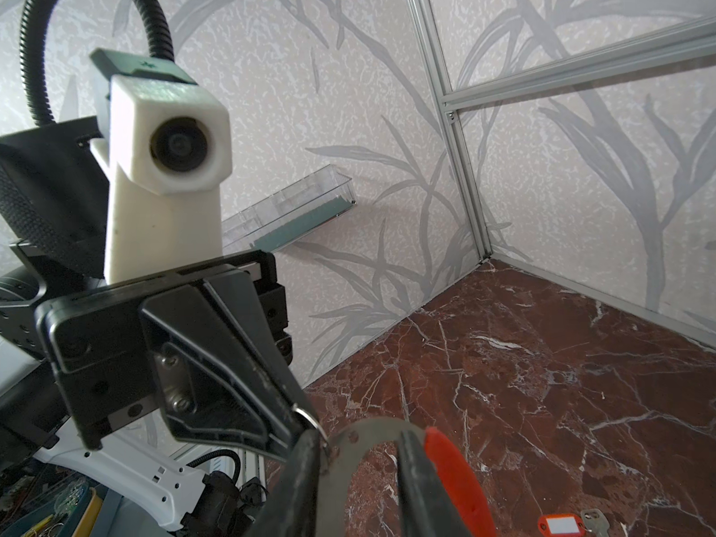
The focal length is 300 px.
**Depth of the surface at column 458, row 125 from the viewer?**
Approx. 72.8 centimeters.

**how far is the surface at column 436, row 62 from the surface at column 458, row 125 in real life**
Approx. 13.7 centimeters.

**what is distance of the surface at column 65, row 126 to the camera**
Approx. 14.8 centimeters.

**Please determine whether the surface at column 21, row 441 is closer to the camera than the surface at column 426, row 139.**
Yes.

**depth from camera for the surface at column 436, row 62**
Approx. 66.8 centimeters.

**between the surface at column 53, row 324 and the surface at column 571, row 257 which is further from camera**
The surface at column 571, row 257.

